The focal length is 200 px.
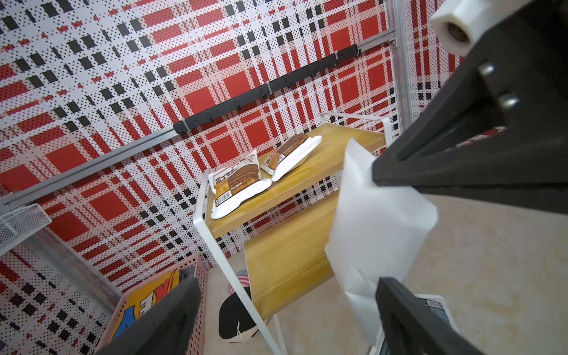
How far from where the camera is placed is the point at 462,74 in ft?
0.307

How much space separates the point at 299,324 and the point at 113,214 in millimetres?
599

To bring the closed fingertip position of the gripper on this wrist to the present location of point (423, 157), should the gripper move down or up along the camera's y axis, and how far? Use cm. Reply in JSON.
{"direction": "up", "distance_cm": 5.9}

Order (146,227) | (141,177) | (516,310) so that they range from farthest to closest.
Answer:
(146,227) > (141,177) > (516,310)

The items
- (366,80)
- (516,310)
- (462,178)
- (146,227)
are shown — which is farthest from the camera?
(366,80)

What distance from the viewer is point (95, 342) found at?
560mm

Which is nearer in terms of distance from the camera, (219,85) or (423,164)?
(423,164)

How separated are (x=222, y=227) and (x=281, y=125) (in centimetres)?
48.3

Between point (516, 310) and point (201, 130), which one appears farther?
point (201, 130)

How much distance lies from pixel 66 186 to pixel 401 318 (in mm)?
774

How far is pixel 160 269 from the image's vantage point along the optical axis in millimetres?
693

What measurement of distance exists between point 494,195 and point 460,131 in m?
0.033

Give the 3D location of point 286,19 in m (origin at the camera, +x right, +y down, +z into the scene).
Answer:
(-0.002, -0.420, 0.575)

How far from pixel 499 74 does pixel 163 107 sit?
0.643m

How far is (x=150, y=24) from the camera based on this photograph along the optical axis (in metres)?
0.486

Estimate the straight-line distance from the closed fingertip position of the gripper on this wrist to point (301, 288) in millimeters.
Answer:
274

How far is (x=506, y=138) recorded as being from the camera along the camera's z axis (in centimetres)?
7.2

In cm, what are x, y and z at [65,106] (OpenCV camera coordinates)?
(-53.3, -15.6, 47.8)

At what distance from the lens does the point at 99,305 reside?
1.997 ft

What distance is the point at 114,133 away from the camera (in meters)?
0.525

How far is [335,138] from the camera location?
1.162 feet

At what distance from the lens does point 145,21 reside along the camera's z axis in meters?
0.480

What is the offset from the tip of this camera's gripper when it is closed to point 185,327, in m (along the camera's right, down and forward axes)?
(-0.045, 0.013, -0.007)

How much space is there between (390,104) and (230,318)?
2.741 feet

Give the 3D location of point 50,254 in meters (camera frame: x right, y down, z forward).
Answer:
(-0.635, 0.199, 0.534)

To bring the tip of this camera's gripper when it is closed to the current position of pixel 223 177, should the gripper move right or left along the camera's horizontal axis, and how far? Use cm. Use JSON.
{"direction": "left", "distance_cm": 10.3}

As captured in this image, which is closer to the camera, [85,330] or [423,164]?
[423,164]
